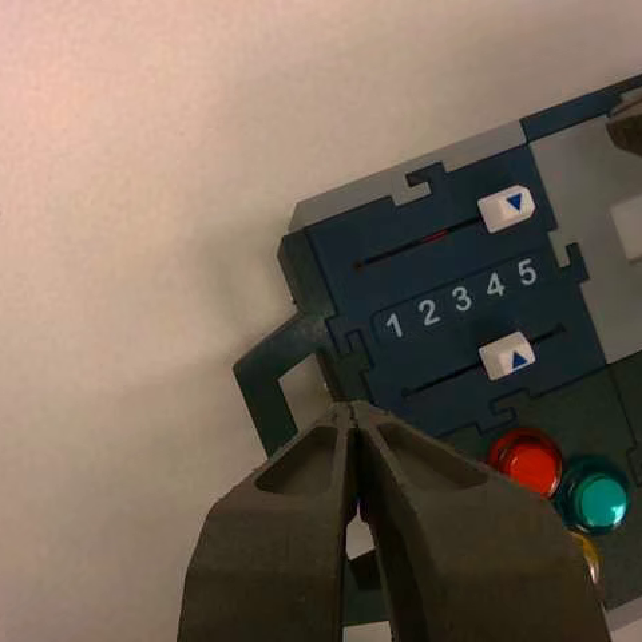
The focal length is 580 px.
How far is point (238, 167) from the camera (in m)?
0.31
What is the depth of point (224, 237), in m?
0.31
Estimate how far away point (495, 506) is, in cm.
8.1
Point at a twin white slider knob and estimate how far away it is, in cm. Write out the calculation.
Pixel: (507, 359)
Edges: (483, 366), (531, 345)
Apparent span = sqrt((531 - 483)^2 + (366 - 345)^2) = 52 px
True span: about 2.0 cm
Depth = focal length * true span / apparent span = 580 * 2.0 / 52 = 22.3 cm
